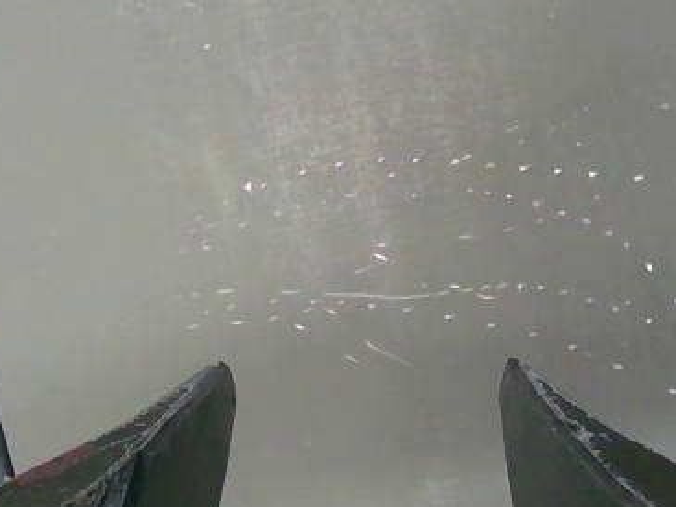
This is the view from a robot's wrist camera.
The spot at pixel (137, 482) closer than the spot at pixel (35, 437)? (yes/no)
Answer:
yes
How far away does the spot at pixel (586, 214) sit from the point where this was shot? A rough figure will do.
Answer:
Close to 25cm.
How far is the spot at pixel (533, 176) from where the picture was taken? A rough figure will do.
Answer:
Somewhere near 25cm.
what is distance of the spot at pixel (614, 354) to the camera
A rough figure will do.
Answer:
It's about 25cm away.
